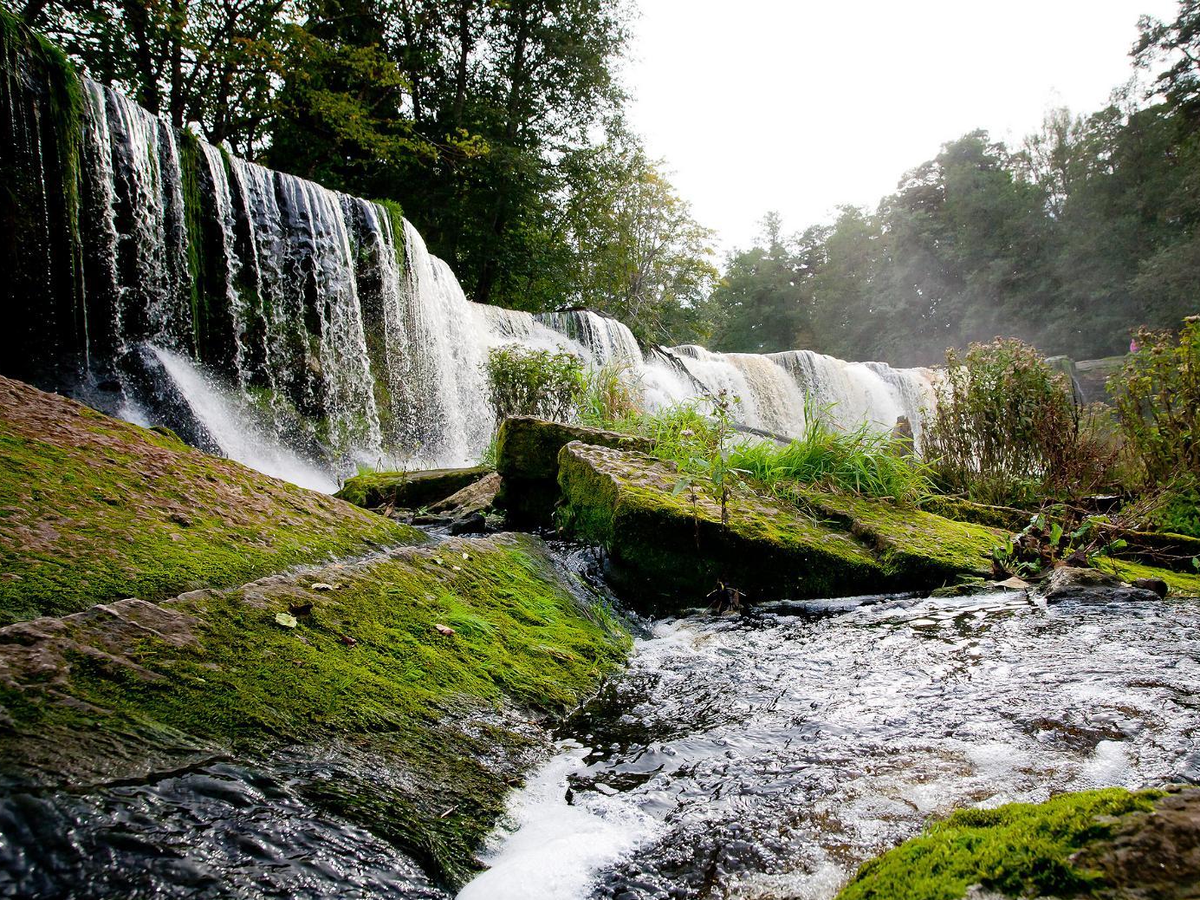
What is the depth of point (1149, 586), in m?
3.021
